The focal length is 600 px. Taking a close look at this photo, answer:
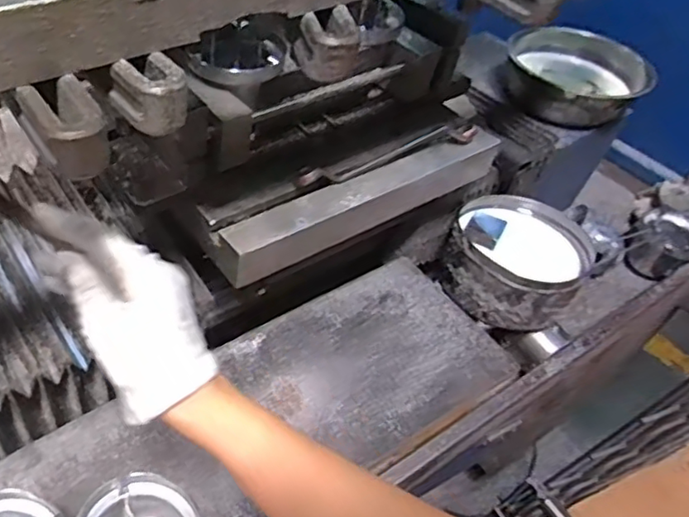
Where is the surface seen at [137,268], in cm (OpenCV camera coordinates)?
(-11.8, 0.5, 32.4)

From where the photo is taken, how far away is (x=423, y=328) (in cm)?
70.4

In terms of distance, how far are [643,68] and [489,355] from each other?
0.490 meters

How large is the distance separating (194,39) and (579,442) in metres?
1.338

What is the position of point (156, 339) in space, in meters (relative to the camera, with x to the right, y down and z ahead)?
(-0.107, 0.046, 0.324)

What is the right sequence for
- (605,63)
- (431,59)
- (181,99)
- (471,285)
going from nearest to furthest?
(181,99)
(431,59)
(471,285)
(605,63)

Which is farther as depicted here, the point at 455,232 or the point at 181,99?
the point at 455,232

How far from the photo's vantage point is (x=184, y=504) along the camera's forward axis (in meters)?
0.440

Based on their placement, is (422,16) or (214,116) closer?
(214,116)

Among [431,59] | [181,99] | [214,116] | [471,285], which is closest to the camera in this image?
[181,99]

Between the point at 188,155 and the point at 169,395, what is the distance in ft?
0.808

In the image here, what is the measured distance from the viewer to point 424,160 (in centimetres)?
65.7

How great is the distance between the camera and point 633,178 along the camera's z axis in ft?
3.757

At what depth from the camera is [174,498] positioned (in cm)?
44.1

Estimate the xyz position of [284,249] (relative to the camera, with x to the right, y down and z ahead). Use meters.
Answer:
(-0.056, -0.008, 0.531)

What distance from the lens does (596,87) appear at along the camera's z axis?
938 mm

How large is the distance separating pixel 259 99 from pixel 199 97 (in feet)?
0.225

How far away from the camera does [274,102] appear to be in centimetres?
55.9

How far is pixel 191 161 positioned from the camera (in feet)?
1.671

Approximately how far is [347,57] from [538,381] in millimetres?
526

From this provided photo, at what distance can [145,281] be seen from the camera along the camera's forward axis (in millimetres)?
322

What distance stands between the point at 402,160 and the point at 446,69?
0.395ft

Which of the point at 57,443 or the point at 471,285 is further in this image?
the point at 471,285
